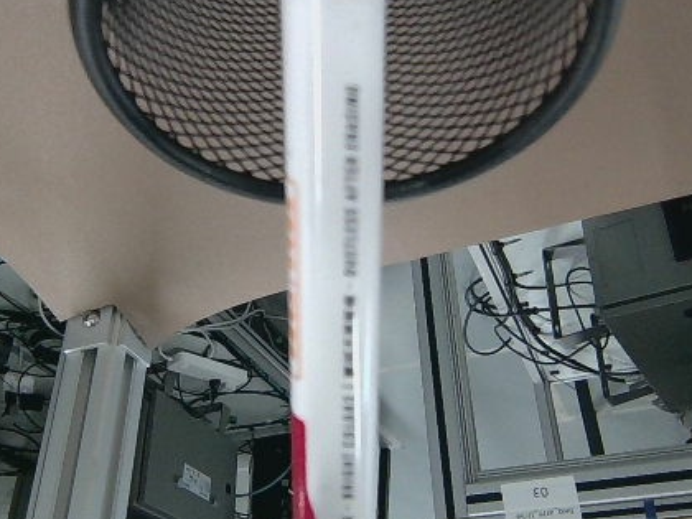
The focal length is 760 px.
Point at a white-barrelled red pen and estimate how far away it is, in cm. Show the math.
Location: (333, 259)
Endpoints: (289, 267), (381, 267)
Size in the image = 381 − 289 = 92 px
True size ≈ 1.3 cm
Distance from the camera = focal length × true size / size in the image = 760 × 1.3 / 92 = 10.7 cm
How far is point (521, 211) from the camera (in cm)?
32.9
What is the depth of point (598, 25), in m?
0.129
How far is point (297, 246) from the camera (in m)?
0.109
